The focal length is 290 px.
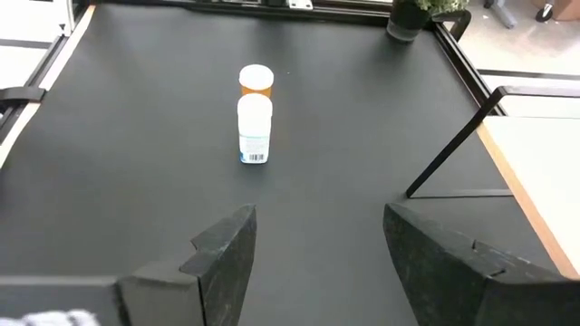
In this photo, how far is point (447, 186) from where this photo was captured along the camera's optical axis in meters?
0.411

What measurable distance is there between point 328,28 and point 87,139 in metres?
0.487

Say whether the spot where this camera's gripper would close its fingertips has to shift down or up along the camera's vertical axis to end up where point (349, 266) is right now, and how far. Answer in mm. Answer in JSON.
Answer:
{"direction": "down", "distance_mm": 96}

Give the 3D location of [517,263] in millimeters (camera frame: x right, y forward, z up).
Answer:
(49, 63, -21)

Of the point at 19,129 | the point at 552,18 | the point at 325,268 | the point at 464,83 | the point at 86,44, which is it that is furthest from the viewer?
the point at 552,18

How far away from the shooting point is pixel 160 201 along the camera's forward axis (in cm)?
34.6

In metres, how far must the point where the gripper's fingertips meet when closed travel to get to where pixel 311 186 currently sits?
0.276

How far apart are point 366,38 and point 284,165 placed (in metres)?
0.378

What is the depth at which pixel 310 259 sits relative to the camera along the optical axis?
328mm

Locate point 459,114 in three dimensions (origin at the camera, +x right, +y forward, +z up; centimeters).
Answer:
(29.1, 50.4, 8.6)

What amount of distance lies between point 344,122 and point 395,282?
0.240 m

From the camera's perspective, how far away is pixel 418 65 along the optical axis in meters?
0.575

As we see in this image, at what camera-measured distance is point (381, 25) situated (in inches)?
25.45

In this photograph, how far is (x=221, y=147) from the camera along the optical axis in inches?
15.86

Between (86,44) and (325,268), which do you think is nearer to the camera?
(325,268)

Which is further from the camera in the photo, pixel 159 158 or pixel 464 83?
pixel 464 83

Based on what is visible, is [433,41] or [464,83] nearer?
[464,83]

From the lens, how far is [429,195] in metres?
0.396

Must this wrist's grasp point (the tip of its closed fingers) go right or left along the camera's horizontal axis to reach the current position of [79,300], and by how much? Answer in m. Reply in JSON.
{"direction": "left", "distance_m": 0.035}

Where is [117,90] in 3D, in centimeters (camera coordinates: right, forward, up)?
(-26.4, 44.1, 11.3)

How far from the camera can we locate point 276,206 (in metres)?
0.362

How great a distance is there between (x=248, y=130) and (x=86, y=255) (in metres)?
0.215

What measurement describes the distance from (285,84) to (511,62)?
2.576 m

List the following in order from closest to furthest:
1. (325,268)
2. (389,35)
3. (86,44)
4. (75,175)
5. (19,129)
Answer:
(325,268)
(75,175)
(19,129)
(86,44)
(389,35)

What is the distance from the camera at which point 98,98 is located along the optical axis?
0.429m

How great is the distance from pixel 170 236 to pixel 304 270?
152 millimetres

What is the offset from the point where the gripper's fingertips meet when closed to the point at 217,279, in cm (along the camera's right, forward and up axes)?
(-2.7, -4.3, -0.8)
